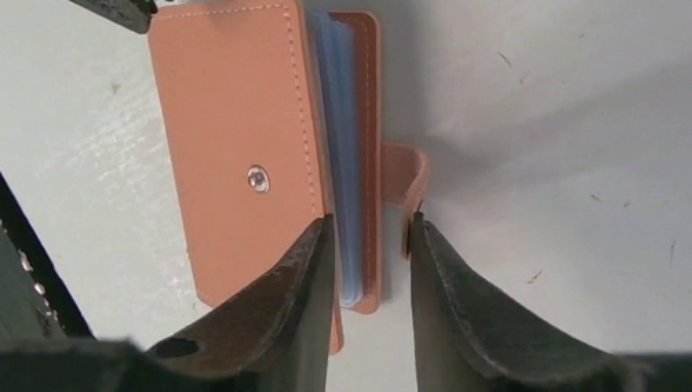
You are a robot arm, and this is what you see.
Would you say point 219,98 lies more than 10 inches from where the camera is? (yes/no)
No.
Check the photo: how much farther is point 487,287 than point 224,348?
0.9 inches.
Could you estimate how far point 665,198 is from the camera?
6.5 inches.
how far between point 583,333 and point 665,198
2.1 inches.
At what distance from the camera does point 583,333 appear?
7.5 inches.
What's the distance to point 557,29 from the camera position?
6.3 inches.
